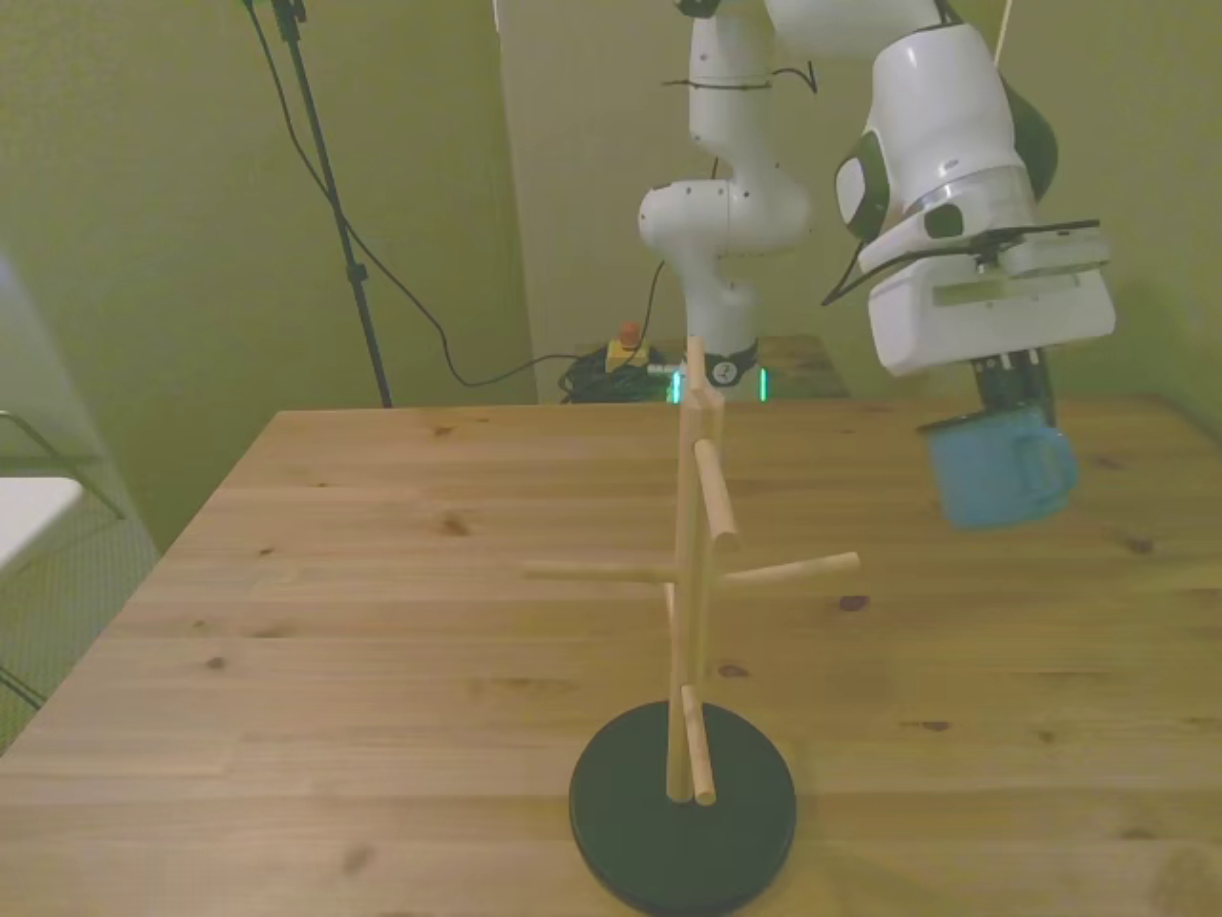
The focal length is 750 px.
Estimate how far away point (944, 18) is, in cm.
67.7
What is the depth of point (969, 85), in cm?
53.0
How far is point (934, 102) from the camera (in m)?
0.54
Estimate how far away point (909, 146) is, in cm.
55.4
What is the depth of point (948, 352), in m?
0.52
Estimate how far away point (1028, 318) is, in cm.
54.3
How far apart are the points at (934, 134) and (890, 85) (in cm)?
5.8
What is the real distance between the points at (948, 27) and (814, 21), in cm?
19.5
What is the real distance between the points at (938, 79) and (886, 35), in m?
0.21
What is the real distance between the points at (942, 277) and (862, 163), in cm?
14.0
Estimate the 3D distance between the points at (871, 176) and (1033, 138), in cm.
14.3
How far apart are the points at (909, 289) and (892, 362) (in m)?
0.05
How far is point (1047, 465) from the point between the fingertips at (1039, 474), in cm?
1.3
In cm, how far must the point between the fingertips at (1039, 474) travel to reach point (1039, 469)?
1.3
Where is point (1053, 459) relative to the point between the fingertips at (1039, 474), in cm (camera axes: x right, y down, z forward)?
0.5, -1.1, -0.8
